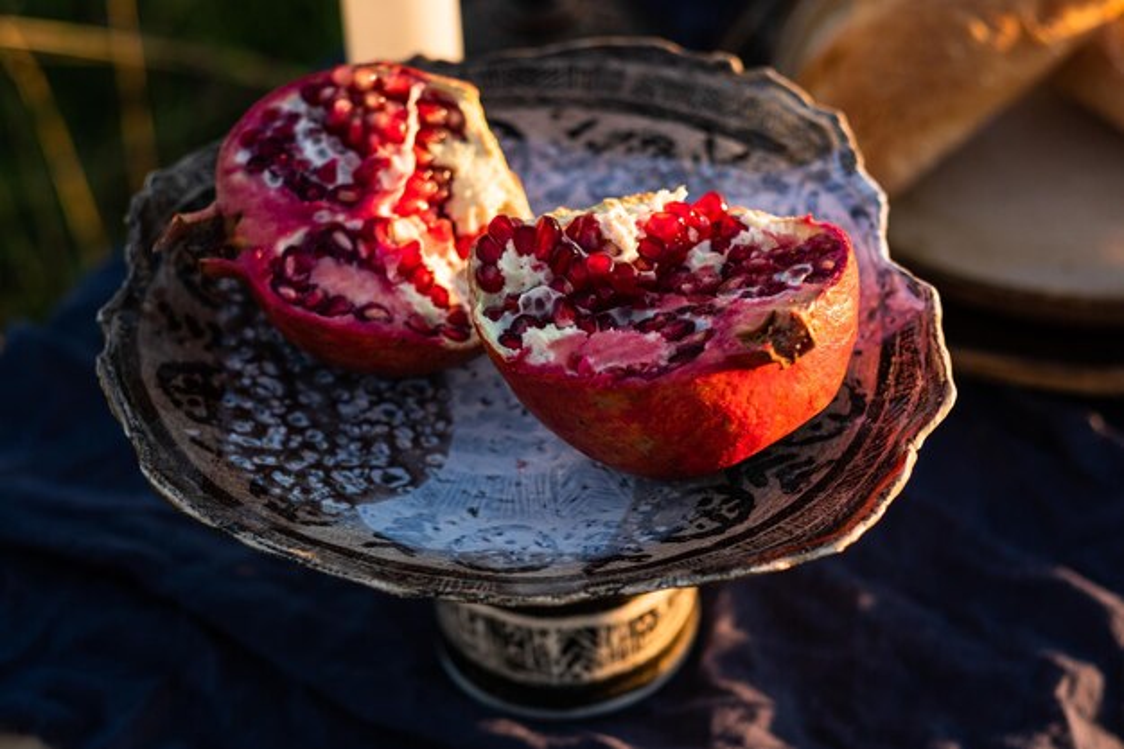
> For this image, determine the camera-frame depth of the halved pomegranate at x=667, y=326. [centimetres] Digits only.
48.4
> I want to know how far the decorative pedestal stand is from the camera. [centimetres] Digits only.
54.2
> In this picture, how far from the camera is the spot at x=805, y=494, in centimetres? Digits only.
48.8
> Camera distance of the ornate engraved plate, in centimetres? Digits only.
53.6
